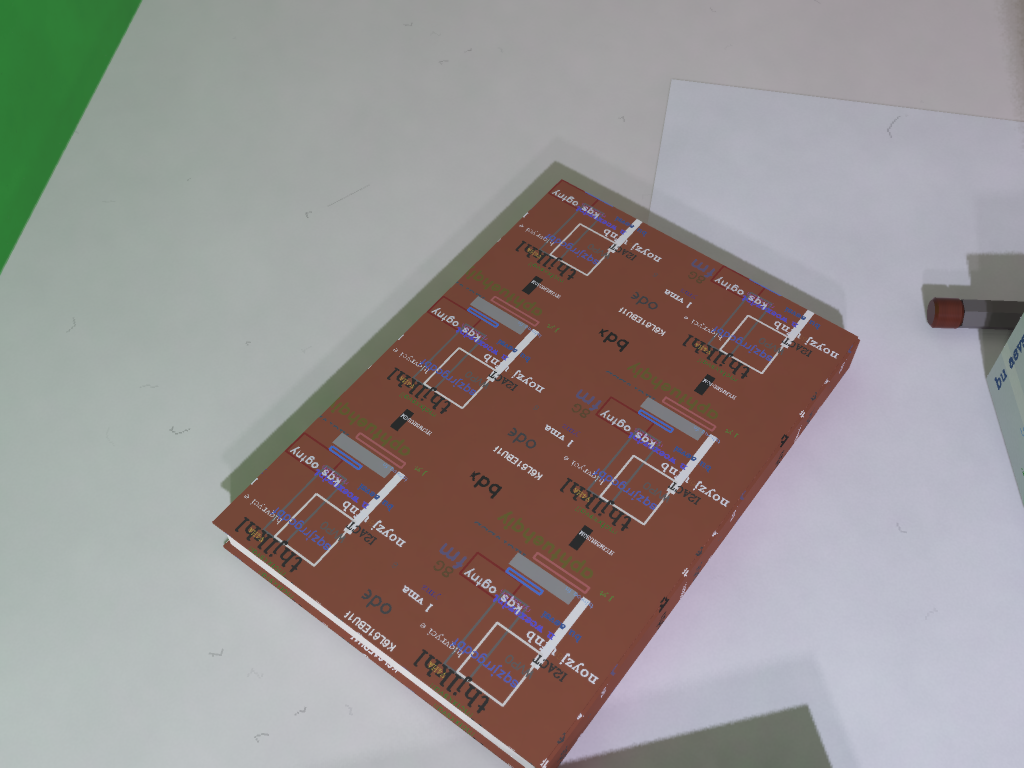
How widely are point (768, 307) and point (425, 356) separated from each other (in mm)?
116

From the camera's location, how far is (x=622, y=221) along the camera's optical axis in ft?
1.363

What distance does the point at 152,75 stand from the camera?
48.7 cm

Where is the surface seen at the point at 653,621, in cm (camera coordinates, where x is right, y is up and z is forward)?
(4.0, -6.7, 32.9)

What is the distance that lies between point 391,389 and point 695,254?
0.385 ft

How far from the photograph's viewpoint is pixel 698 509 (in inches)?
13.72

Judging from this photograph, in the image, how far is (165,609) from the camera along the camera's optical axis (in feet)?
1.146

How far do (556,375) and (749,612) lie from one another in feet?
0.312

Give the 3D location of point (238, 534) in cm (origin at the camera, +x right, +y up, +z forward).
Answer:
(-8.1, -4.4, 34.4)

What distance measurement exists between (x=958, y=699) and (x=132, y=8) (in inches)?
21.18

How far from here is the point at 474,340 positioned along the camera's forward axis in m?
0.385

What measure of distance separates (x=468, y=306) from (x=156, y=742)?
0.546ft

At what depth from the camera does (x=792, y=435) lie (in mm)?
369

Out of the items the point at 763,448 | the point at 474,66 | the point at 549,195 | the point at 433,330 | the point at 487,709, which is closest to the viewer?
the point at 487,709

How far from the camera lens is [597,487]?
353 mm

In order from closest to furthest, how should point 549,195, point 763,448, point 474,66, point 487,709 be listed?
point 487,709 → point 763,448 → point 549,195 → point 474,66

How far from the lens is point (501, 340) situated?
0.385m

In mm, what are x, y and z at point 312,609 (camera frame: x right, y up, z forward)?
(-59, -67, 347)

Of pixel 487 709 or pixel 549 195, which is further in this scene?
pixel 549 195

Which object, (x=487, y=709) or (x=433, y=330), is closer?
(x=487, y=709)

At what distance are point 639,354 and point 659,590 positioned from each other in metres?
0.084

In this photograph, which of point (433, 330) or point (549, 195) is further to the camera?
point (549, 195)

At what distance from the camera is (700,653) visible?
0.340m
